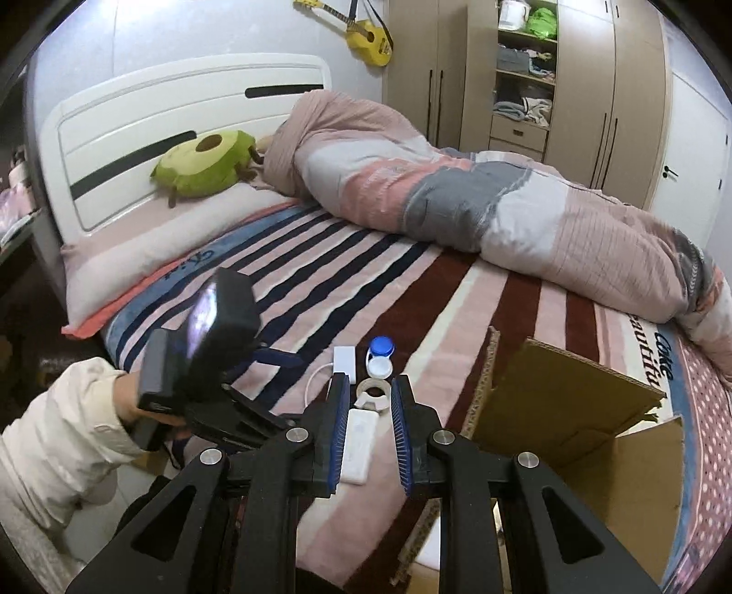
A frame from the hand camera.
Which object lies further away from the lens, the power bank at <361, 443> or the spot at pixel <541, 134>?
spot at pixel <541, 134>
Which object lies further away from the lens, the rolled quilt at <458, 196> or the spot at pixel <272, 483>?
rolled quilt at <458, 196>
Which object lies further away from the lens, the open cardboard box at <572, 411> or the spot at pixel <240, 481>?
open cardboard box at <572, 411>
